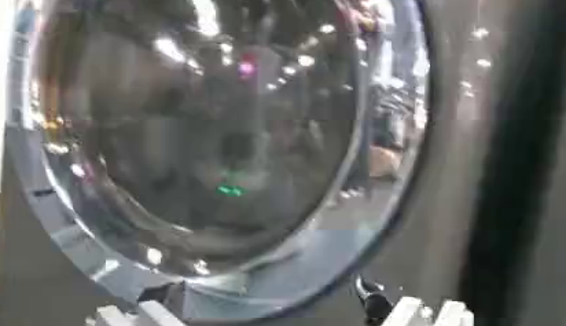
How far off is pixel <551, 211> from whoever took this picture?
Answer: about 431 millimetres
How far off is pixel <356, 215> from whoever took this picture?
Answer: about 444 millimetres
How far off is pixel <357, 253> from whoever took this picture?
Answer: about 441 millimetres
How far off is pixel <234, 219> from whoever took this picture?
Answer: about 523 millimetres
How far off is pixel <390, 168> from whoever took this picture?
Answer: about 442 millimetres
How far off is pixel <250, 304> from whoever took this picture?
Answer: about 463 millimetres
